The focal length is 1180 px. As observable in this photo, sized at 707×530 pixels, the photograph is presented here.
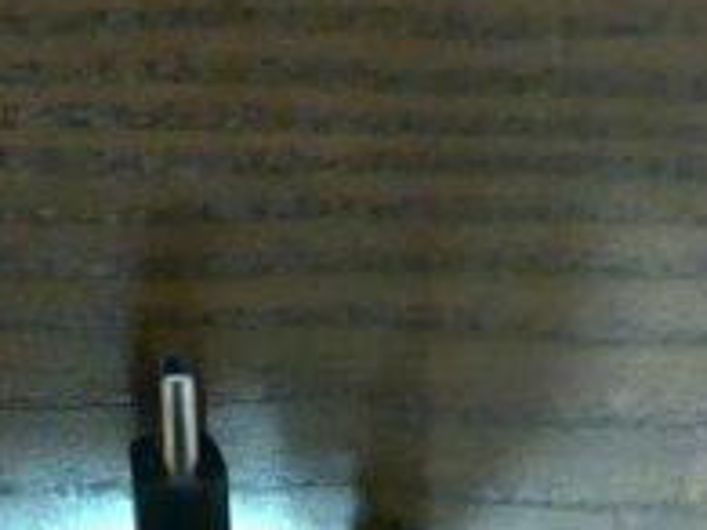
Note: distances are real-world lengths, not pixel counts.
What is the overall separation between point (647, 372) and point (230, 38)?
41mm

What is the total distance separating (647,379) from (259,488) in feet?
0.100

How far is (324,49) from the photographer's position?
0.080 metres

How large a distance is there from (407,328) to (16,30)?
3.6cm

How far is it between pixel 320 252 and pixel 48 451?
26 millimetres

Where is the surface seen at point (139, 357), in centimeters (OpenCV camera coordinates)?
(-1.6, 0.7, 8.7)

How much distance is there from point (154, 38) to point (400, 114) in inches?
0.70

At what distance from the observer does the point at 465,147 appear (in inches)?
3.34

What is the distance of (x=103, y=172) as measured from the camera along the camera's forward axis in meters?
0.081

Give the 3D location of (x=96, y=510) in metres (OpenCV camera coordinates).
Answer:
(-0.020, 0.019, 0.091)

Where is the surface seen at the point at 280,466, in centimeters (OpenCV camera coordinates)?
(-0.6, 1.6, 9.2)

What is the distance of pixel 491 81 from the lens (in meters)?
0.083

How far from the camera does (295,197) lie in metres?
0.084

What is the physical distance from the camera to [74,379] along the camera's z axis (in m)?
0.087

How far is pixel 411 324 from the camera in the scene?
3.54 inches

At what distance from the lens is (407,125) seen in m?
0.083

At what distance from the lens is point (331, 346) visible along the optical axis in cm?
8.9
